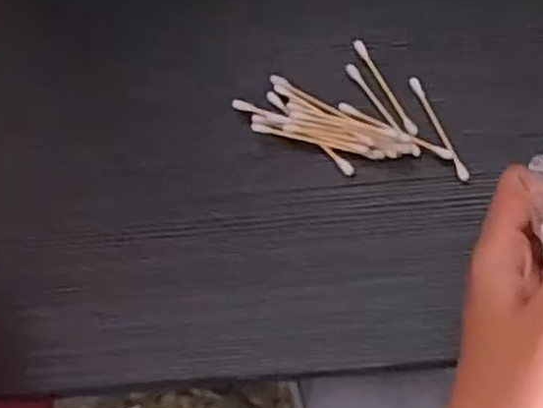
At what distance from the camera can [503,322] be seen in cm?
27.0

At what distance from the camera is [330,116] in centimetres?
41.3

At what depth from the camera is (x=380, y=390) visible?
389 mm

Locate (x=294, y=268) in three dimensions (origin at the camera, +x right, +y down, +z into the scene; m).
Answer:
(0.013, 0.034, 0.396)

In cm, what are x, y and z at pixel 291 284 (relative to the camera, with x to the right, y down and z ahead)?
(1.2, 4.2, 39.5)

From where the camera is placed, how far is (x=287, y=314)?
15.46 inches

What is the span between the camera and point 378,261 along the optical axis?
0.39 metres

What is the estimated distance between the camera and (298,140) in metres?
0.41

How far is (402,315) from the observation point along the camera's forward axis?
387 millimetres

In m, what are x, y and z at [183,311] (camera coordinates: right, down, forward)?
(-0.042, 0.055, 0.400)

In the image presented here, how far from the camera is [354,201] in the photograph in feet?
1.30

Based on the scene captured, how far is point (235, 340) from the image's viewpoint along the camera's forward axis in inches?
15.41
